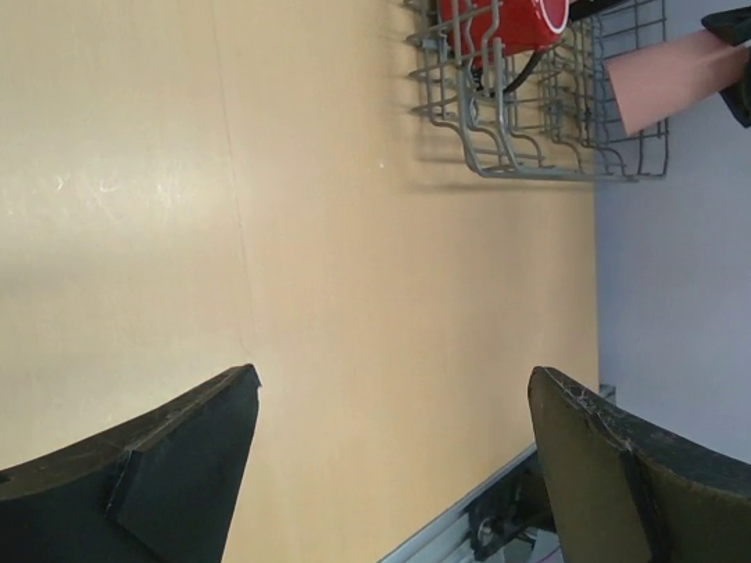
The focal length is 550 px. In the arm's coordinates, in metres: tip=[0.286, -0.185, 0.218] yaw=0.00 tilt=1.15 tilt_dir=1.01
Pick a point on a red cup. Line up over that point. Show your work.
Red cup: at (532, 11)
Going straight down, the gripper lands at: (99, 346)
Error right in the image ≈ 0.288 m
Error up in the image ≈ 0.261 m
Image right, in the arm's axes = (cos(yaw), sin(yaw)) = (cos(0.00), sin(0.00)) = (1.000, 0.000)
Image up, in the arm's axes = (-sin(yaw), cos(yaw)) = (0.000, 1.000)
Move = error right * image right + error up * image up = 0.288 * (1.000, 0.000) + 0.261 * (0.000, 1.000) = (0.288, 0.261) m
Target = tip + move = (0.286, -0.185) + (0.288, 0.261) = (0.574, 0.076) m
Length of the move = sqrt(0.288^2 + 0.261^2) = 0.389 m
Lined up to begin with (within 0.02 m)? 0.389 >= 0.02, so no
